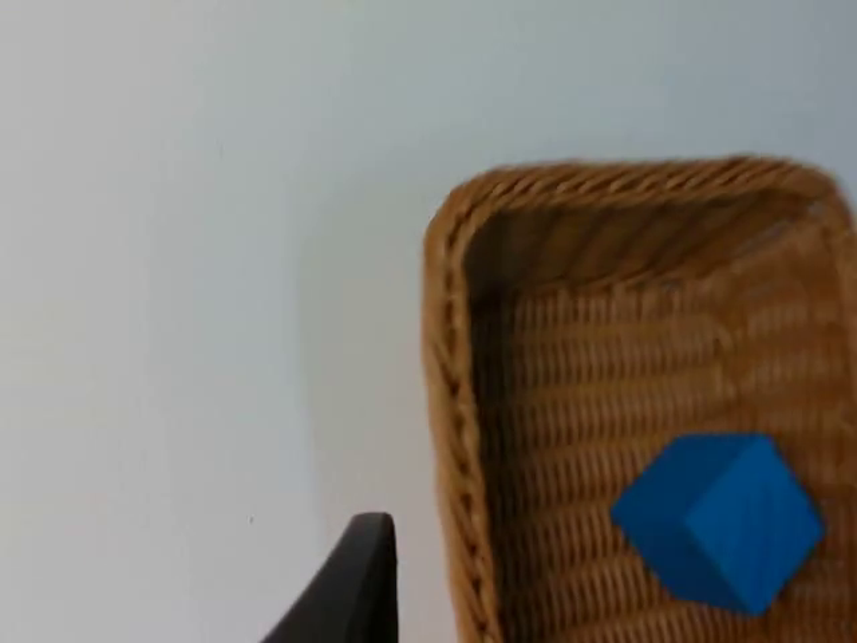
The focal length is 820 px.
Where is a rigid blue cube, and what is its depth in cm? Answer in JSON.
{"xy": [718, 516], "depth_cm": 31.7}
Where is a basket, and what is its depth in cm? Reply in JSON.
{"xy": [617, 308], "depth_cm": 37.3}
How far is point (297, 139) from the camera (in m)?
0.331
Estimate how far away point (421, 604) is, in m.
0.336
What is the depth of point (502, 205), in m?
0.288
